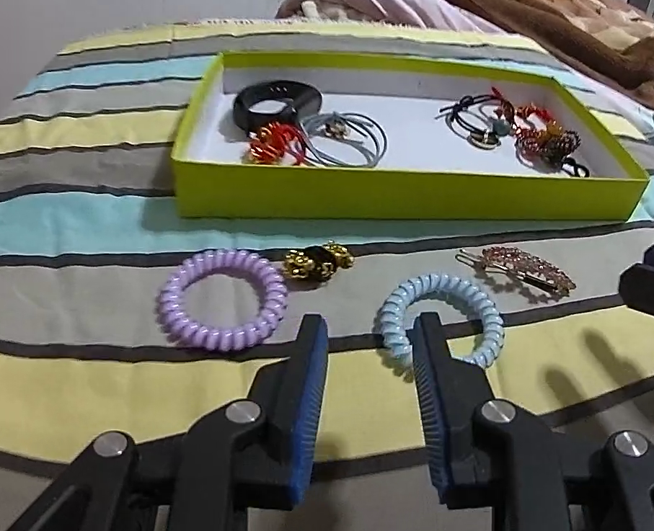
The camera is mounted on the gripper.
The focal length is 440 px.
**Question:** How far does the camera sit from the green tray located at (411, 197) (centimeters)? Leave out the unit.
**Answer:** 21.3

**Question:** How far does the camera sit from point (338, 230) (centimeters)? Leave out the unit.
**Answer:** 21.9

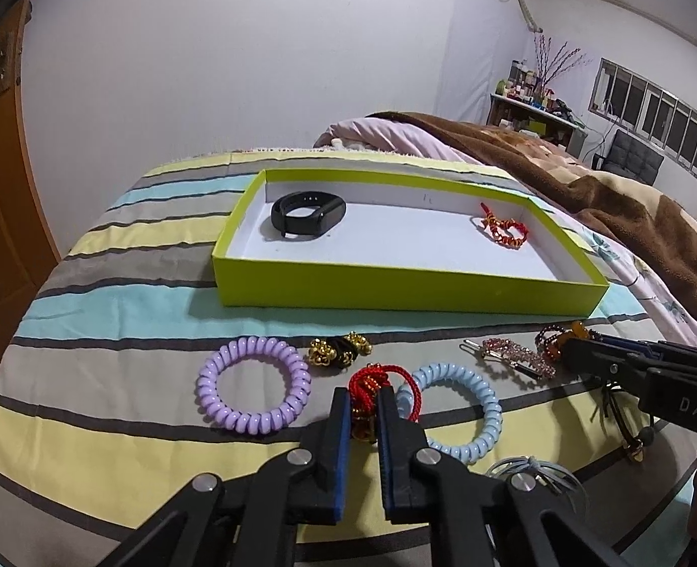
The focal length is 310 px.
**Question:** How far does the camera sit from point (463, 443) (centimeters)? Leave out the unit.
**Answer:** 11.7

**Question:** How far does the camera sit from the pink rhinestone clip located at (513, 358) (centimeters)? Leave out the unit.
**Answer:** 15.7

